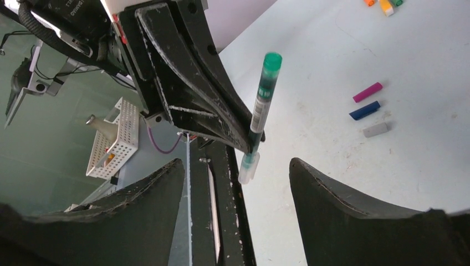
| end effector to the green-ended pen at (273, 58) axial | 2.7 cm |
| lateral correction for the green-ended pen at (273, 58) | right |
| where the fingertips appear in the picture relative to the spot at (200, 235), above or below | above |
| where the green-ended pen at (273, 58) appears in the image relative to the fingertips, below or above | above |
